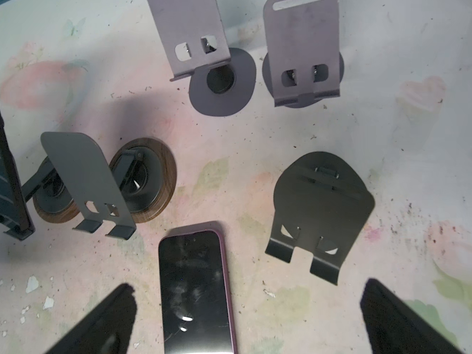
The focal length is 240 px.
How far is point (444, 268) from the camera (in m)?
0.198
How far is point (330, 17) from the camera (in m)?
0.193
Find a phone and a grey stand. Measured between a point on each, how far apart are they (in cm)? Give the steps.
Phone: at (199, 337), depth ≈ 22.9 cm
Grey stand: at (301, 27), depth ≈ 19.9 cm
Offset across the image ≈ 27.5 cm
Depth offset = 22.9 − 19.9 = 3.0 cm
Straight-line distance = √(offset across the image² + depth offset²) = √(27.5² + 3.0²) = 27.7 cm
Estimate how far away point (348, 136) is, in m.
0.239
